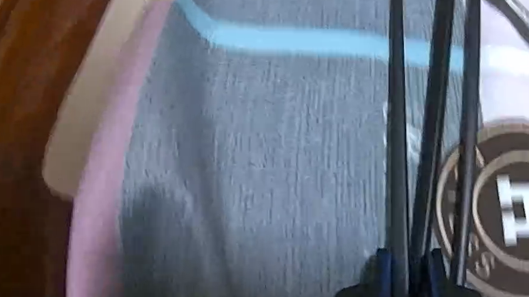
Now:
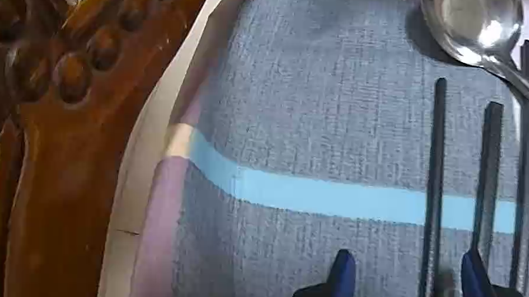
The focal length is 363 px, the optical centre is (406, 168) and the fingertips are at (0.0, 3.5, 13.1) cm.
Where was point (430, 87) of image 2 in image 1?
out of view
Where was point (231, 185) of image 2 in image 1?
[207, 32]
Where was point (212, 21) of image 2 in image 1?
out of view
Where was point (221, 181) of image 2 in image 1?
[199, 26]
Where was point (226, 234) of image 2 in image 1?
[199, 64]
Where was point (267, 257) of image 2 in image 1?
[235, 84]
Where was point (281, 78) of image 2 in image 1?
out of view
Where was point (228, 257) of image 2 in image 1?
[199, 82]
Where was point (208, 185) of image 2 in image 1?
[187, 25]
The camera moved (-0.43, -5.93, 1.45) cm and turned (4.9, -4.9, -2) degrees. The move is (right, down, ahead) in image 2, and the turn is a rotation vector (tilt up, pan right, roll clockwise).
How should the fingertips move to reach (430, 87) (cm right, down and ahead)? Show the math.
Same point in image 1: out of view, so can't triangulate
Estimated depth: about 17.7 cm
Right of the camera = (x - centre x) * depth / focal length = (430 - 406) * 17.7 / 363 = 1.2 cm
Down from the camera = (y - centre y) * depth / focal length = (87 - 168) * 17.7 / 363 = -3.9 cm
From the fingertips = (right, down, depth) - fingertips = (1.2, -3.9, 17.7) - (0.0, 3.5, 13.1) = (1.2, -7.4, 4.6) cm
Between the fingers? no
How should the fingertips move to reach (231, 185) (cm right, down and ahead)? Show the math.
Same point in image 1: (207, 32)
Lens distortion: too large to triangulate
Estimated depth: about 13.7 cm
Right of the camera: about -7.2 cm
Down from the camera: about 0.7 cm
From the fingertips = (right, down, depth) - fingertips = (-7.2, 0.7, 13.7) - (0.0, 3.5, 13.1) = (-7.2, -2.8, 0.6) cm
Between the fingers? no
